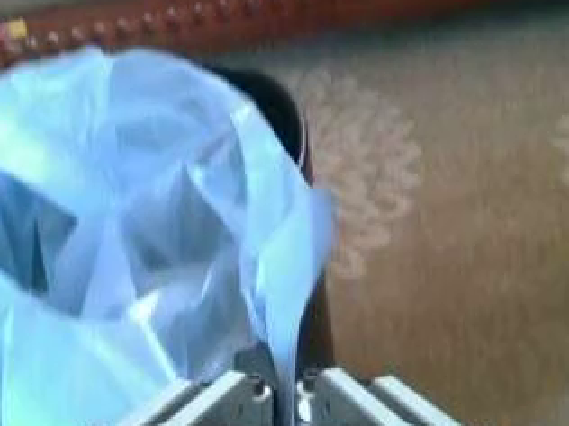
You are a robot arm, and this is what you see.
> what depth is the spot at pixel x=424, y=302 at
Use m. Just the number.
0.606
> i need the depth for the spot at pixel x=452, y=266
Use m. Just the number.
0.632
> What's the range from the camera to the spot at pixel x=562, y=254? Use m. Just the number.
0.618
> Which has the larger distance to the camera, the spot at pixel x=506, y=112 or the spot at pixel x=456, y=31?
spot at pixel x=456, y=31
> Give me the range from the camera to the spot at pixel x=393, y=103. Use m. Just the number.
0.854
